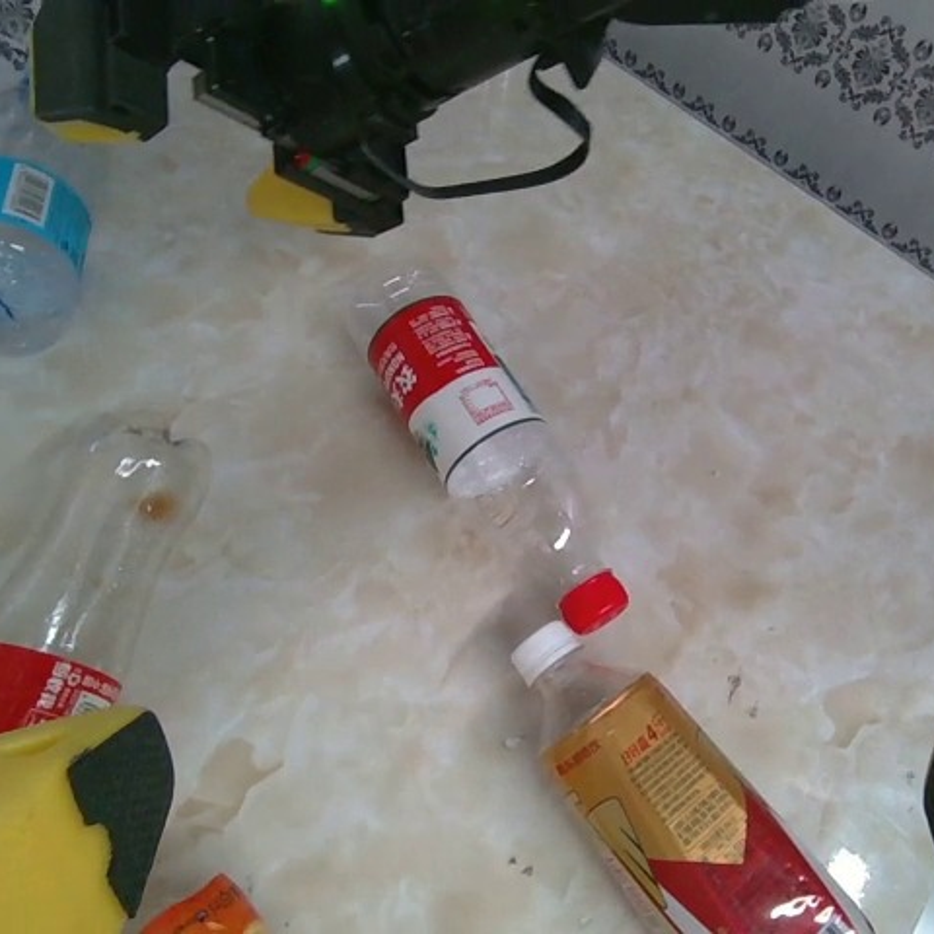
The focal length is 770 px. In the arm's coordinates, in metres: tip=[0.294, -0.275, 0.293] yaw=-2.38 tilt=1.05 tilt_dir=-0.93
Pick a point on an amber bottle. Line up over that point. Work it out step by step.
Amber bottle: pixel (701, 839)
Where the gripper would land: (416, 906)
Error right in the picture ≈ 0.103 m
Error up in the picture ≈ 0.020 m
Picture right, in the arm's axes = (cos(yaw), sin(yaw)) = (cos(-2.38), sin(-2.38)) = (-0.724, -0.690)
Picture up, in the arm's axes = (-sin(yaw), cos(yaw)) = (0.690, -0.724)
Move = error right × picture right + error up × picture up = 0.103 × (-0.724, -0.690) + 0.020 × (0.690, -0.724) = (-0.061, -0.086) m
New position = tip + move = (0.294, -0.275) + (-0.061, -0.086) = (0.233, -0.361) m
Distance to move = √((-0.061)² + (-0.086)²) = 0.105 m
Already lined up (within 0.02 m)? 0.105 ≥ 0.02, so no
